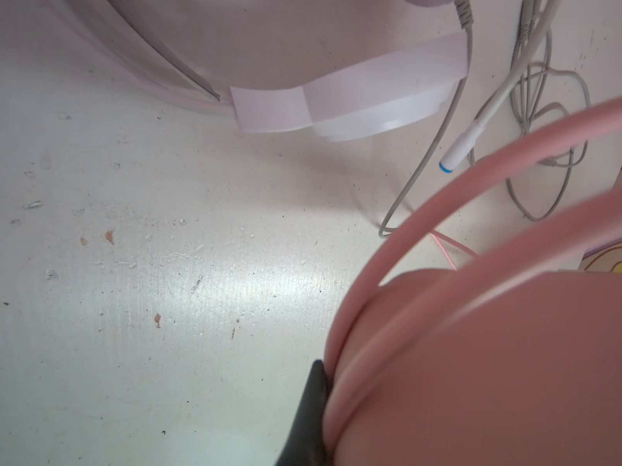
Operator: What's the range from the camera to point (87, 16)?
1: 0.28m
2: 1.26m
3: 0.14m
4: 0.60m
Robot: 3
Operator: Checking: how far is point (102, 379) from my camera right now?
1: 0.68m
2: 0.19m
3: 1.27m
4: 0.36m
Robot: 2
Operator: the depth at point (239, 377)?
1: 0.46m
2: 0.24m
3: 0.87m
Robot: 2
Operator: how far apart point (119, 60) and point (87, 16)
Roughly is fine.
Robot: 0.02m
Operator: What depth would a depth sensor at the camera report for point (123, 126)?
1: 0.10m
2: 0.06m
3: 0.15m
4: 0.24m
Robot: 3
Operator: What distance separates point (239, 377) from point (123, 126)?
1: 1.20m
2: 0.37m
3: 0.66m
4: 0.20m
Robot: 4
